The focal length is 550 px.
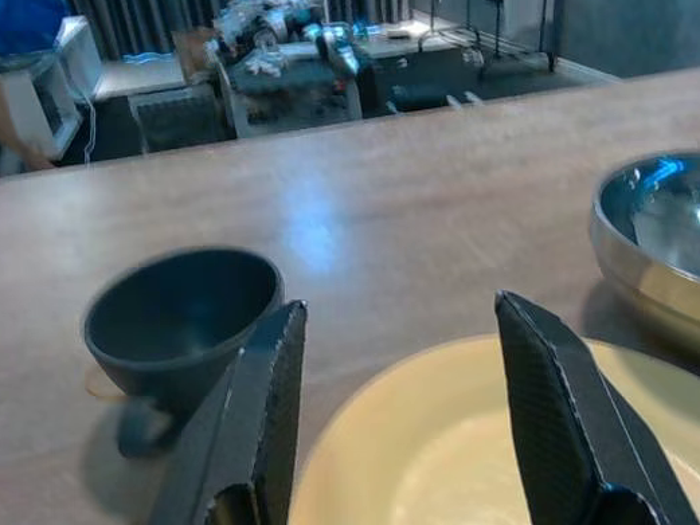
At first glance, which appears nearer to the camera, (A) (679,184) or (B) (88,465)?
(B) (88,465)

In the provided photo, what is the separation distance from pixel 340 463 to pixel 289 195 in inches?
12.34

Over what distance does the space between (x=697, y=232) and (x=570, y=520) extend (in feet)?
1.031

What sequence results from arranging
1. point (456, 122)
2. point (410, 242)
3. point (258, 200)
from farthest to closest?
1. point (456, 122)
2. point (258, 200)
3. point (410, 242)

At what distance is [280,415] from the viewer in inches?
3.14

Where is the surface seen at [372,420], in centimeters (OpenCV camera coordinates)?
(1.0, 7.1, 24.7)

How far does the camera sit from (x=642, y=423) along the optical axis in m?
0.073

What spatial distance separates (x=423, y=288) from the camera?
1.171 ft

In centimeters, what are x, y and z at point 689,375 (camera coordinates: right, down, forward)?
(15.7, 5.2, 25.2)

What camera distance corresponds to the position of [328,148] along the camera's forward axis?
1.970 feet

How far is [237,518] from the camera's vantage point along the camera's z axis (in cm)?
6.5

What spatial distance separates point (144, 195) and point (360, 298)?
288mm

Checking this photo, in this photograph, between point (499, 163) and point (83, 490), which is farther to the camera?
point (499, 163)

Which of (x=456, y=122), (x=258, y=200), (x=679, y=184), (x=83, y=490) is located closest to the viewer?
(x=83, y=490)

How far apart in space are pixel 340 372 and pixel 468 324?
81mm

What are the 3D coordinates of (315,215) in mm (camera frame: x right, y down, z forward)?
(-29, -40, 462)

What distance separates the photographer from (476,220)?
0.431 meters

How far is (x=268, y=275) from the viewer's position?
276 mm

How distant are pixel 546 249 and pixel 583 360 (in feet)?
1.058

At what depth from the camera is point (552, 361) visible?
80 millimetres

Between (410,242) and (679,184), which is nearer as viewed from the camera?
(679,184)

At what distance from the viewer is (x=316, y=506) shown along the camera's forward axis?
0.214 m

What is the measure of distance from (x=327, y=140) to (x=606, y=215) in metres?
0.374
